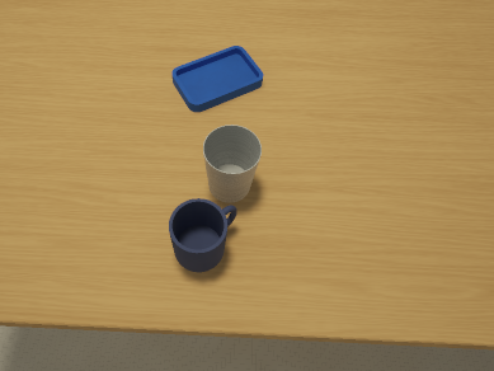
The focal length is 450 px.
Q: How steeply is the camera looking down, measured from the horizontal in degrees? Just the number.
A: 61
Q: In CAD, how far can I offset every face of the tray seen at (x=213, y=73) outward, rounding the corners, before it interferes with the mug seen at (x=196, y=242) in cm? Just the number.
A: 23
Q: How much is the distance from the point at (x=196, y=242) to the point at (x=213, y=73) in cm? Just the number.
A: 35
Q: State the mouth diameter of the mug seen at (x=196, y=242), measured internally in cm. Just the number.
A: 7
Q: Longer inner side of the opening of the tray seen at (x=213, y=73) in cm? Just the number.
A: 14
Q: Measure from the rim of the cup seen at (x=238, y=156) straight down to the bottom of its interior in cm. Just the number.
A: 10
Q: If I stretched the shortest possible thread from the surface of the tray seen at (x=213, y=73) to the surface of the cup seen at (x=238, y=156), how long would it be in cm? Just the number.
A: 13
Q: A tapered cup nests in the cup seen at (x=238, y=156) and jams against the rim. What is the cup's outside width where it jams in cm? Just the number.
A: 9
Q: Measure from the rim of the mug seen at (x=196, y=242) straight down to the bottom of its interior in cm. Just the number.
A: 8
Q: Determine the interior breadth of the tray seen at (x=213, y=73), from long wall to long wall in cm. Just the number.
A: 9
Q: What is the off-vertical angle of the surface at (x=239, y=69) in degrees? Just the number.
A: 89
